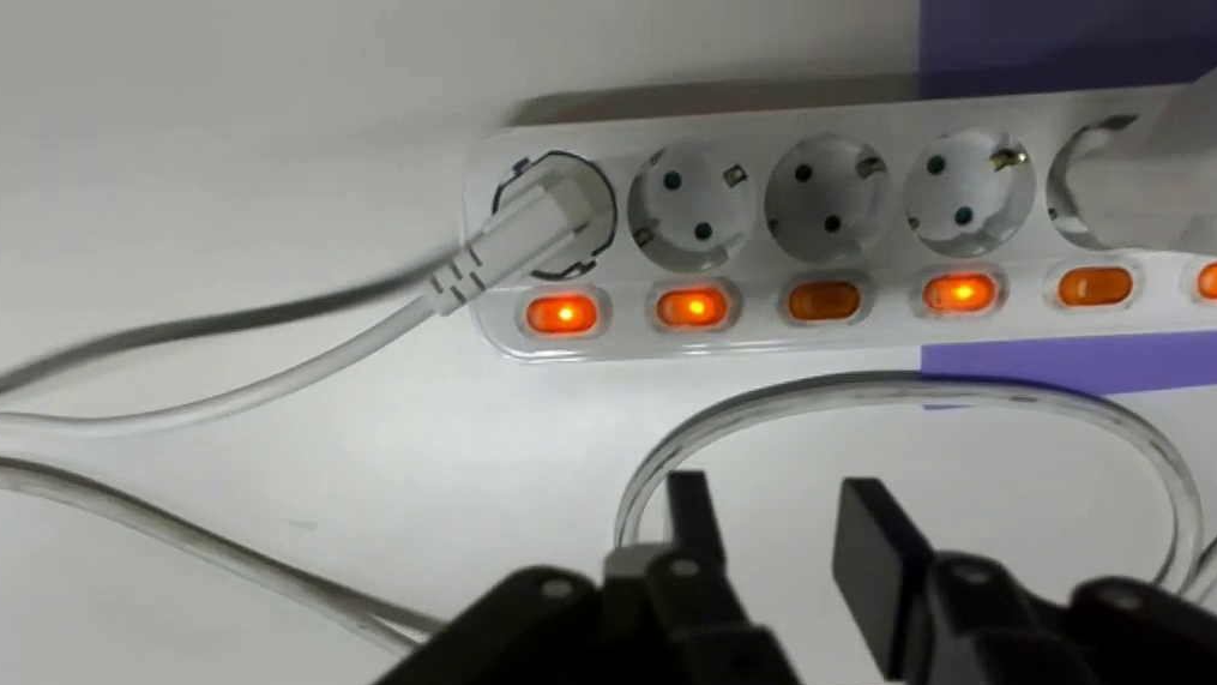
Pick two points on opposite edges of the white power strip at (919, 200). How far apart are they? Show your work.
Real size ≈ 7.3 cm
Edges: (915, 103), (927, 344)
Size in pixels = √((927 - 915)² + (344 - 103)²) = 241 px
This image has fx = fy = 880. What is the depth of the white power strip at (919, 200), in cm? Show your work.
Depth = focal length · real size / size in pixels = 880 · 7.3 / 241 = 26.7 cm
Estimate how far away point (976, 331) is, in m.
0.281
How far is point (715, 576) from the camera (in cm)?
12.6
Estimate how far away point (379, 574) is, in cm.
35.1
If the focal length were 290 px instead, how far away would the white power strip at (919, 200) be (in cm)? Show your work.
Depth = focal length · real size / size in pixels = 290 · 7.3 / 241 = 8.8 cm
